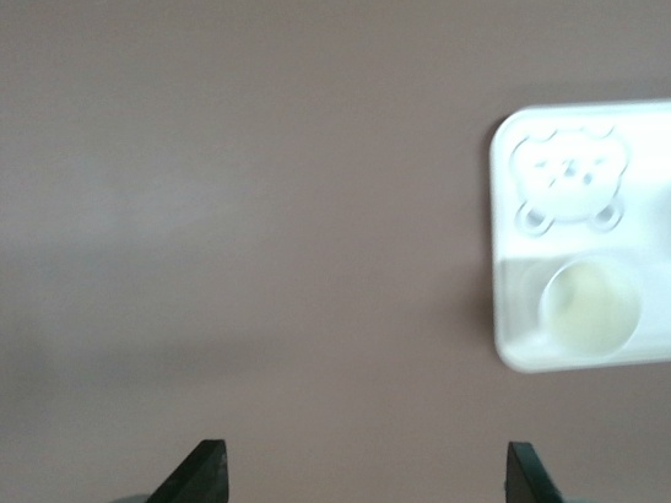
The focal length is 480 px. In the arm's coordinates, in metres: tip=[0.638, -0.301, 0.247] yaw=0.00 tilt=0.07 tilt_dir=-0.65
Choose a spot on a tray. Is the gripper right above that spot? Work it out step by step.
Tray: at (663, 149)
Spot straight below the gripper: (368, 321)
Offset right in the picture ~ 0.257 m
Offset up in the picture ~ 0.143 m
Picture right, in the arm's axes = (cos(yaw), sin(yaw)) = (cos(0.00), sin(0.00)) = (1.000, 0.000)
Picture up, in the arm's axes = (-sin(yaw), cos(yaw)) = (0.000, 1.000)
Move = offset right * picture right + offset up * picture up = 0.257 * (1.000, 0.000) + 0.143 * (0.000, 1.000) = (0.257, 0.143) m
Target = tip + move = (0.638, -0.301) + (0.257, 0.143) = (0.895, -0.158) m
Length of the move = sqrt(0.257**2 + 0.143**2) = 0.294 m
Lined up (within 0.02 m)? 0.294 >= 0.02, so no
